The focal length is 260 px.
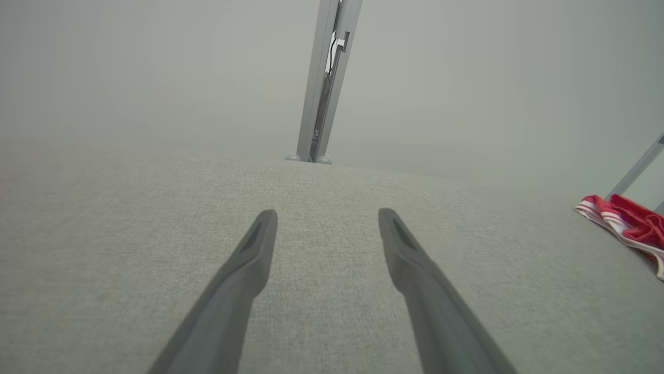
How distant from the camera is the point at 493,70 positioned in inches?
22.14

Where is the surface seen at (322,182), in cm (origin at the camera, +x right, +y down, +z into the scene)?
(-0.8, 0.1, 27.0)

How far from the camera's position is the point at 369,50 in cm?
50.7

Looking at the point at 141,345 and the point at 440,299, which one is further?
the point at 141,345

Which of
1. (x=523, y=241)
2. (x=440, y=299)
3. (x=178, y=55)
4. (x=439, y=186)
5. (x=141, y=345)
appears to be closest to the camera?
(x=440, y=299)

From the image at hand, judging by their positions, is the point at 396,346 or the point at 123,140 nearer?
the point at 396,346

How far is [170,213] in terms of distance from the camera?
18.0 centimetres

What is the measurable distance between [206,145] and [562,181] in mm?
1025

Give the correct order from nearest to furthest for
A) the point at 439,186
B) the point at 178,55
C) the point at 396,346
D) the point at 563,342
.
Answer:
the point at 396,346
the point at 563,342
the point at 439,186
the point at 178,55

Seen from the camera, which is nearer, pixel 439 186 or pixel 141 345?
pixel 141 345

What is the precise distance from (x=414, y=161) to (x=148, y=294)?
0.635m

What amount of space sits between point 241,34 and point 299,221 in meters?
0.405

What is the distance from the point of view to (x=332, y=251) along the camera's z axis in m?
0.178

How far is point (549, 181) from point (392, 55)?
662 millimetres

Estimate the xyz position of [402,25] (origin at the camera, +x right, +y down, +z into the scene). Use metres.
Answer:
(0.139, -0.302, 0.490)

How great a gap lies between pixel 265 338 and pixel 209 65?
49.0cm

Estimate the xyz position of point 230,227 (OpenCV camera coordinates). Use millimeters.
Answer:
(-70, 32, 179)

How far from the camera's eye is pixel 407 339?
134mm

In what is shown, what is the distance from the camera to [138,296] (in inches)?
4.90

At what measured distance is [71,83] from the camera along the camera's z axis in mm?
444

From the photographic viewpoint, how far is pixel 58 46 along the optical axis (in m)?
0.409

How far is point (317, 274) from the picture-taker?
159 millimetres

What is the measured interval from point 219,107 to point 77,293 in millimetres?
454
